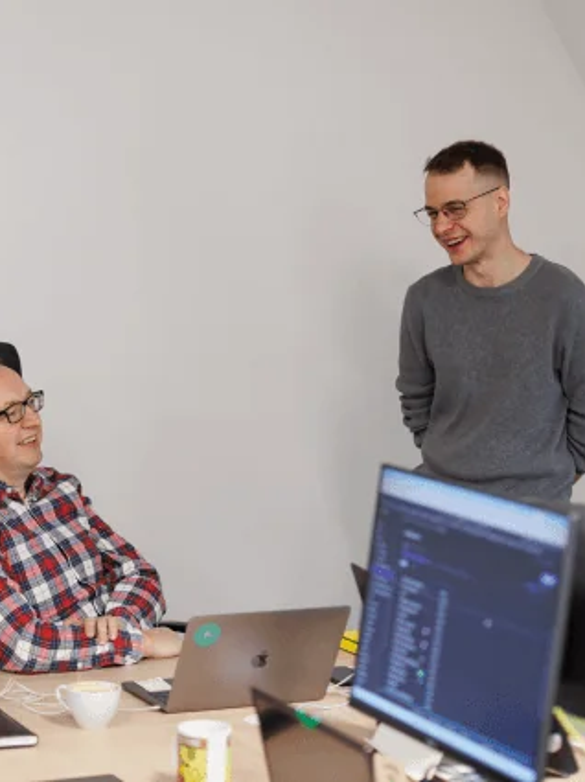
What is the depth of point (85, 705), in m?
2.875
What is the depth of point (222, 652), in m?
2.969
